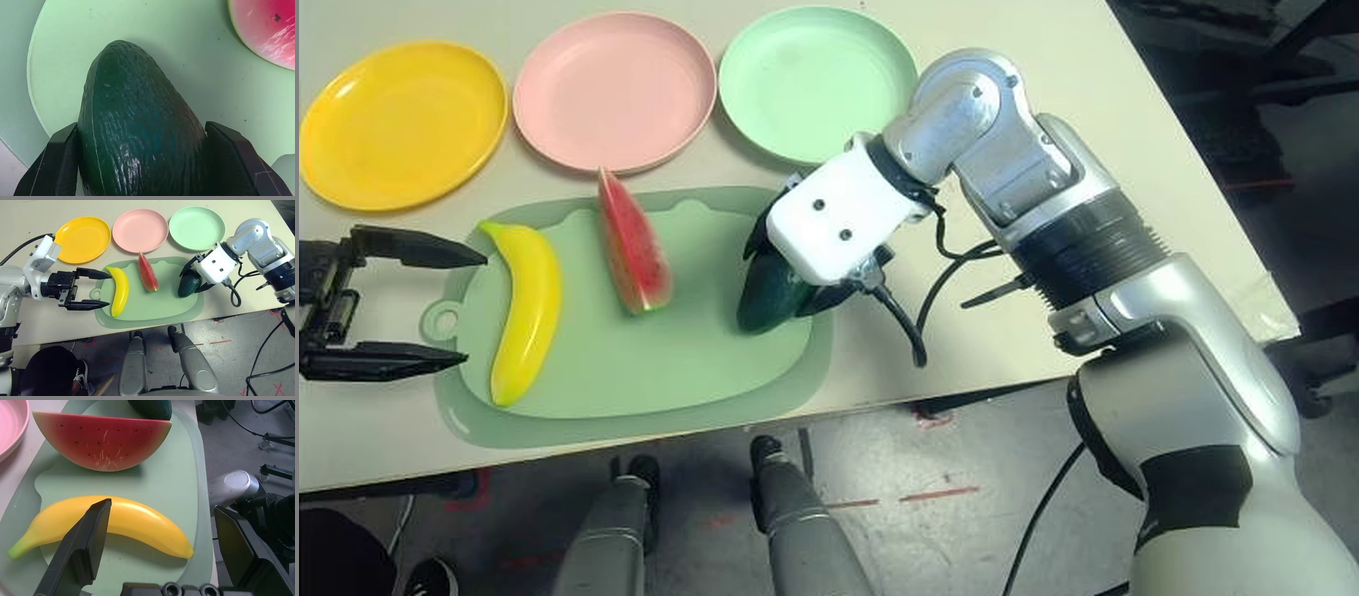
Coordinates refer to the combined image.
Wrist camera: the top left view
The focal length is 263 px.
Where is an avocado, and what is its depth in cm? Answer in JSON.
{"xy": [141, 149], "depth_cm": 9.7}
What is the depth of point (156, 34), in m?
0.149
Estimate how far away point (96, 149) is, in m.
0.103
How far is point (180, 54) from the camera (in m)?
0.151
